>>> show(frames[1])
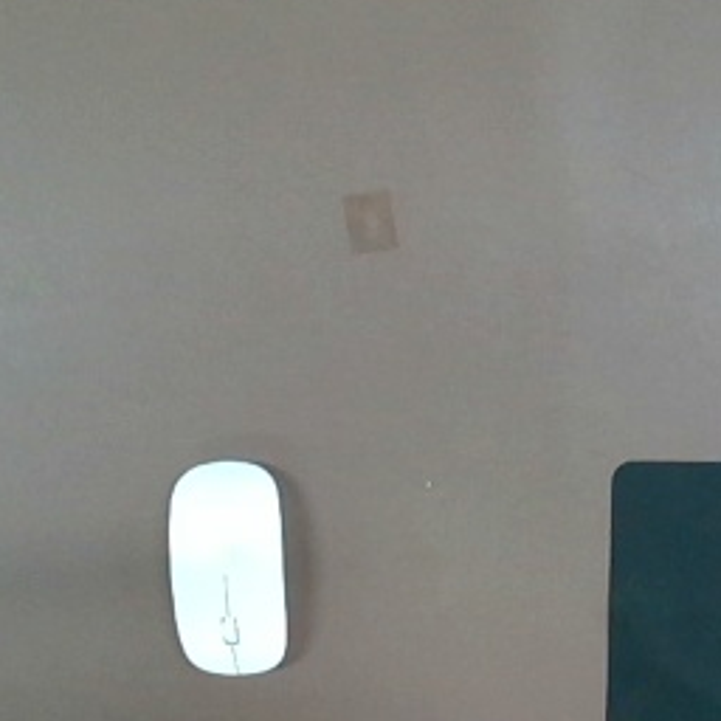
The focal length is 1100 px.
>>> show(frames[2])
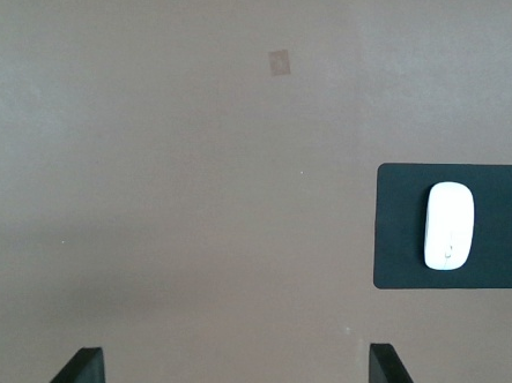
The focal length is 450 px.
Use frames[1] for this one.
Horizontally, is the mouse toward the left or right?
left
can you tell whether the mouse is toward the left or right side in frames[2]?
right
